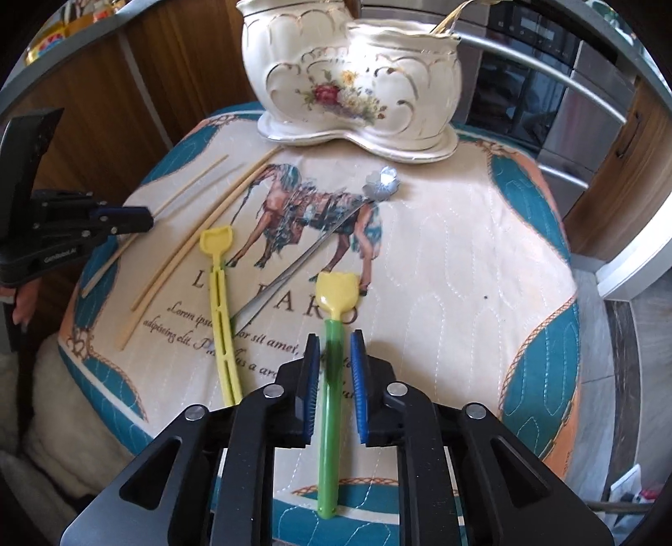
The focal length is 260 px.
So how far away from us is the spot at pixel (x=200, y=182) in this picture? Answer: 21.1 cm
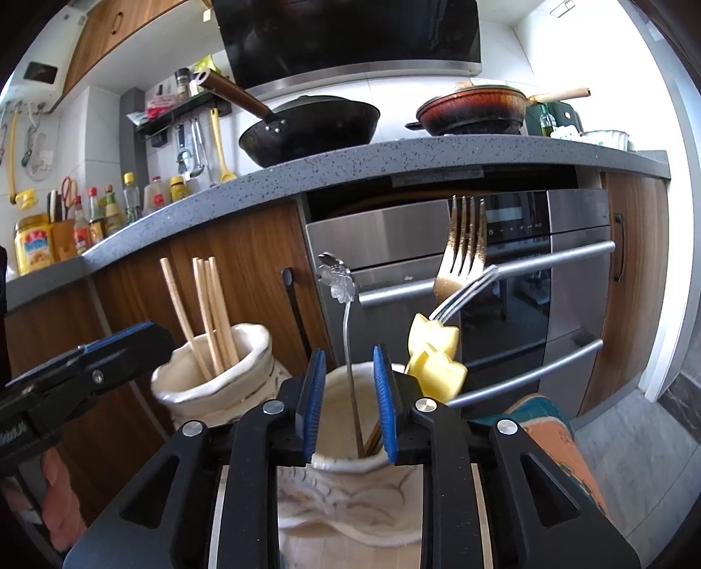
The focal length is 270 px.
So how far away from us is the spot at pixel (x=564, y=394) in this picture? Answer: 46.6 cm
